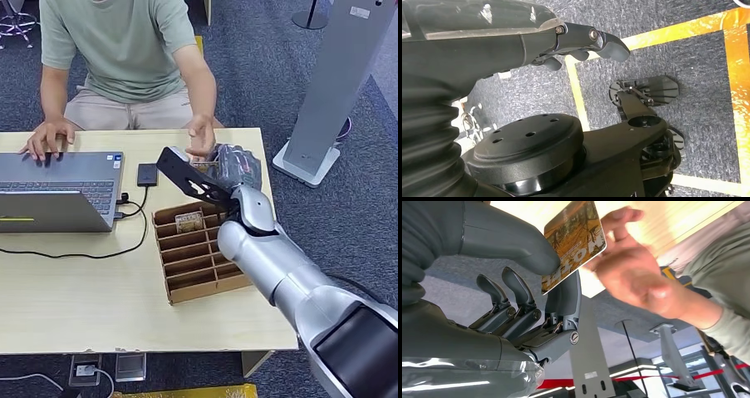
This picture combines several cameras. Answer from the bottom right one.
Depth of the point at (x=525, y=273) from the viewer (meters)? About 1.927 meters
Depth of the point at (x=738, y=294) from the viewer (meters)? About 0.599 meters
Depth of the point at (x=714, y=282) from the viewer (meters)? About 0.675 meters
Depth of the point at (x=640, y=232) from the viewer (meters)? About 0.359 meters
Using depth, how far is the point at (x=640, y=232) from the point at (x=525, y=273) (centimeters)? About 171.6 centimeters
